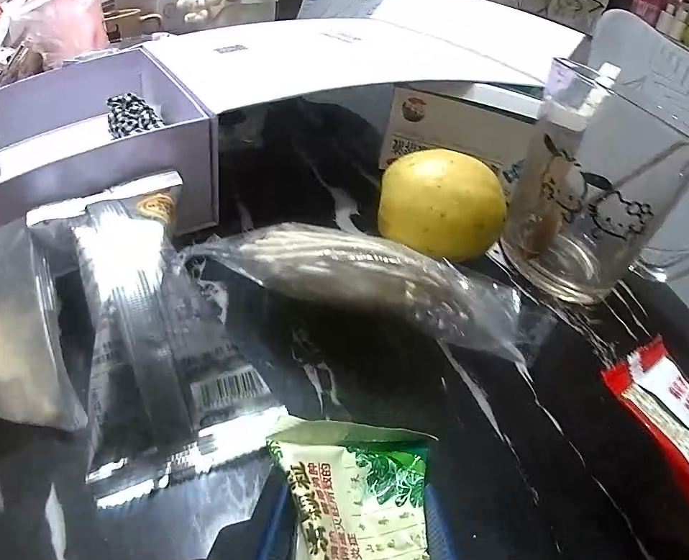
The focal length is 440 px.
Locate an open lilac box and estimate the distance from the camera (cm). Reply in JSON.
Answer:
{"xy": [18, 175], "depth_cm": 13.9}

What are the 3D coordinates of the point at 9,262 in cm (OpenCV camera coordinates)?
(-12.0, -1.4, 12.6)

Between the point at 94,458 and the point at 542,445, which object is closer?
the point at 94,458

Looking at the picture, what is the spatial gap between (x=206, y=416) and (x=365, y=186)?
181mm

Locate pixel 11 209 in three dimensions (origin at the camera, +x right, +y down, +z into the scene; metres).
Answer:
(-0.136, -0.038, 0.144)

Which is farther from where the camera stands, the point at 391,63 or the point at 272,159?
the point at 272,159

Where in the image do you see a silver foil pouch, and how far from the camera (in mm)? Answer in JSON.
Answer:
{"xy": [140, 348], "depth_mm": 113}

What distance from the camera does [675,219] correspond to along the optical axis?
41.8cm

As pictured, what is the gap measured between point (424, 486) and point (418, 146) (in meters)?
0.212

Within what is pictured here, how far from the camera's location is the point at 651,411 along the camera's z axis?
0.103 meters

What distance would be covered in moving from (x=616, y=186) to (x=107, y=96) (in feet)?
1.208

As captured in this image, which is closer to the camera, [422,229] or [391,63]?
[422,229]

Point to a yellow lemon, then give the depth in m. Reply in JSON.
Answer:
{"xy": [442, 204], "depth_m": 0.180}

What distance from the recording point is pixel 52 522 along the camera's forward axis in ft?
0.323

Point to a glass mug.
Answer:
(600,204)

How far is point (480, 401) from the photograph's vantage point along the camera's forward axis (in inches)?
6.15

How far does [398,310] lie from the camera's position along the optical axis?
15.9cm

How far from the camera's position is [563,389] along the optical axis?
166 mm

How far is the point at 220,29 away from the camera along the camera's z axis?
0.328 m

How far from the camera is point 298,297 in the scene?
151 mm

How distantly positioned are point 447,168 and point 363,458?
126 millimetres
